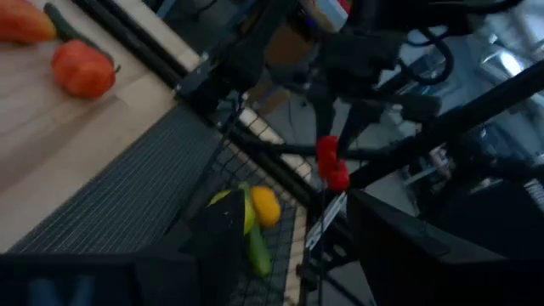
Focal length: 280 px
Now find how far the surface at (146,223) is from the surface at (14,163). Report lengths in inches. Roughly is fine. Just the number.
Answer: 6
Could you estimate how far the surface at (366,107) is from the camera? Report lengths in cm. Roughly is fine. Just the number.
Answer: 28
